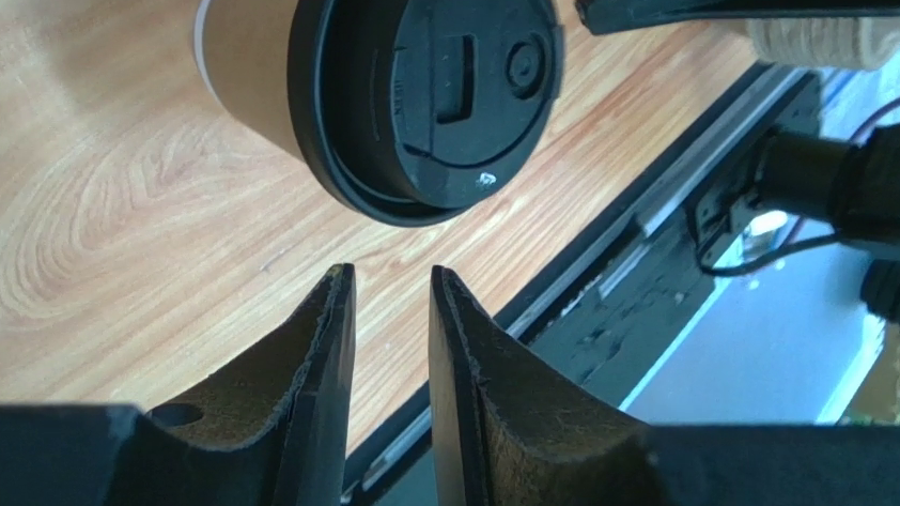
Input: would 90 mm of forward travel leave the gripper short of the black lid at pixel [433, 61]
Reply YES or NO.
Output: NO.
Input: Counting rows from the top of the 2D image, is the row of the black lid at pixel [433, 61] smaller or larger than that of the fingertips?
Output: Smaller.
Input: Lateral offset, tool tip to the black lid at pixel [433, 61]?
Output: Right 9 mm.
